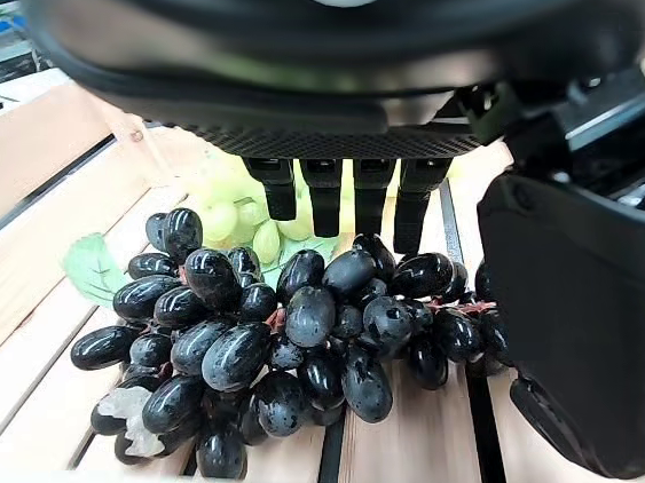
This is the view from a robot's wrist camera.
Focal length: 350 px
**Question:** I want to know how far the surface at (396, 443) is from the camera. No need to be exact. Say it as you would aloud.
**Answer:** Fifteen centimetres.

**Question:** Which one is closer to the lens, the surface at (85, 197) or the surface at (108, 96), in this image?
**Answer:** The surface at (108, 96).

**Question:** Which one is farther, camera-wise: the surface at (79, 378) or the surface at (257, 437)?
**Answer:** The surface at (79, 378).

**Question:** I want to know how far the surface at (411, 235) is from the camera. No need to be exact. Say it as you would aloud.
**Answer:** Fifteen centimetres.

